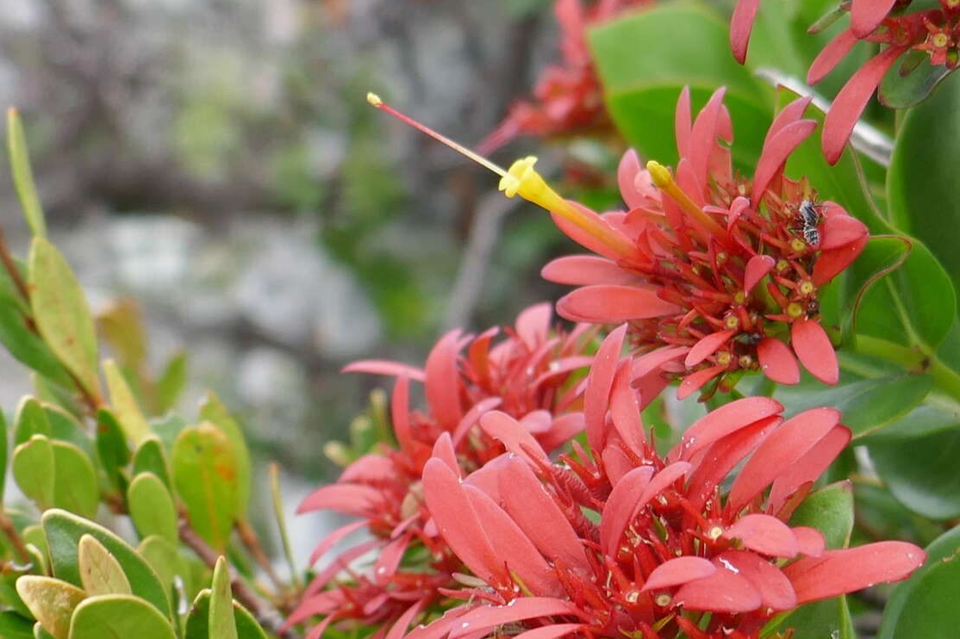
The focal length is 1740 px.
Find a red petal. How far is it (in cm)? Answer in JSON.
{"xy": [853, 568], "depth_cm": 26.9}
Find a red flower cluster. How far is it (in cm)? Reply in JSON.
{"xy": [626, 588], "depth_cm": 27.5}
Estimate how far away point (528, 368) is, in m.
0.352
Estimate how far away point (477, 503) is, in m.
0.278
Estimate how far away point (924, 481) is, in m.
0.358
